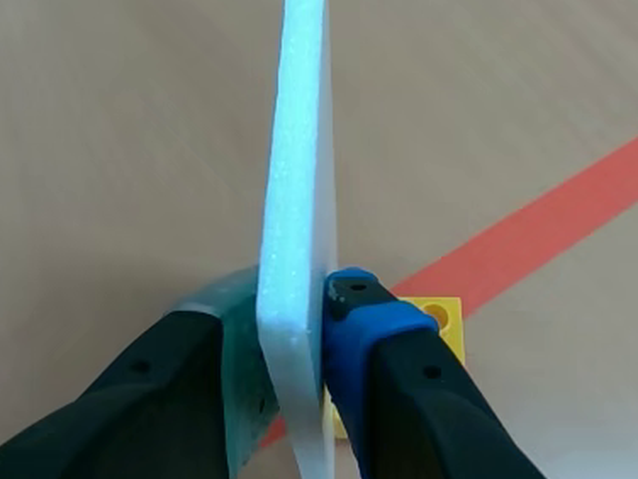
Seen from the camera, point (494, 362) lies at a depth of 197 mm.
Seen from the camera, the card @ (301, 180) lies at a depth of 97 mm.
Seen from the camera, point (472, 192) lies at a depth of 229 mm.
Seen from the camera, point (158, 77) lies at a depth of 248 mm.
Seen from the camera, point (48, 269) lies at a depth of 206 mm.
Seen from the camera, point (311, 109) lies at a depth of 103 mm.
